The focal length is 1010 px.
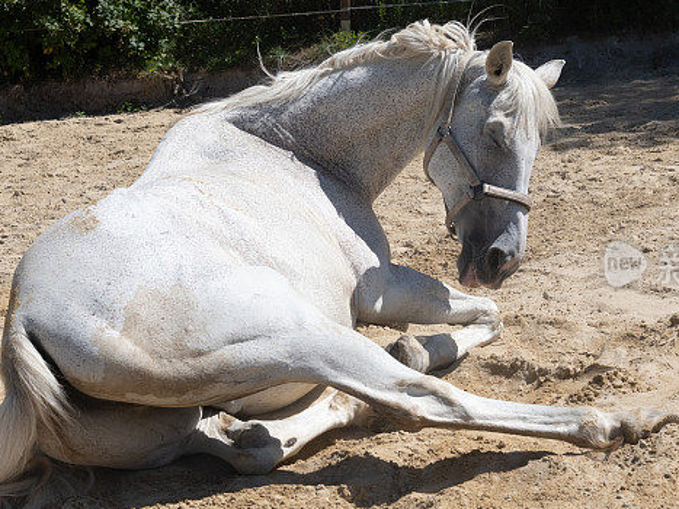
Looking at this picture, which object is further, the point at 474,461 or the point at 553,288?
the point at 553,288

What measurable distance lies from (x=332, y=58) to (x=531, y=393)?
4.87ft

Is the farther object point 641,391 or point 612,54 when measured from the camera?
point 612,54

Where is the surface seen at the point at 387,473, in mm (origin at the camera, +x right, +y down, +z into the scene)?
(150, 682, 3136)

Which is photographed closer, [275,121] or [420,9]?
[275,121]

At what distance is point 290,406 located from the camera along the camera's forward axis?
143 inches

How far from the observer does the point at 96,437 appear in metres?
3.06

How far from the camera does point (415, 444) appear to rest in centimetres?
337

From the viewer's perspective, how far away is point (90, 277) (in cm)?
297

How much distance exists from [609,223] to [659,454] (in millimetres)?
2429

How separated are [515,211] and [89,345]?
1573 mm

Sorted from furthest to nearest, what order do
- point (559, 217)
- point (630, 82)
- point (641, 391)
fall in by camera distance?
1. point (630, 82)
2. point (559, 217)
3. point (641, 391)

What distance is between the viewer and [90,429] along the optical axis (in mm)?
3038

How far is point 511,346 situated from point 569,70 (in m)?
5.31

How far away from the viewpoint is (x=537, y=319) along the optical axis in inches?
171

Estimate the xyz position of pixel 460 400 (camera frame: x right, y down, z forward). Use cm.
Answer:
(36, 44, 302)

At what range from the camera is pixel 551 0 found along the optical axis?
367 inches

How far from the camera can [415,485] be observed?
10.0 ft

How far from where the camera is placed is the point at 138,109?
8826mm

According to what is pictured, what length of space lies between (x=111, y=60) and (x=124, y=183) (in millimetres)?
3138

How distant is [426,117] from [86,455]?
171 centimetres

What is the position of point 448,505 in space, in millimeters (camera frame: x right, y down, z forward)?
(308, 709, 2841)

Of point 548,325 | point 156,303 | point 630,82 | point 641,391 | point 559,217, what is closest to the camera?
point 156,303
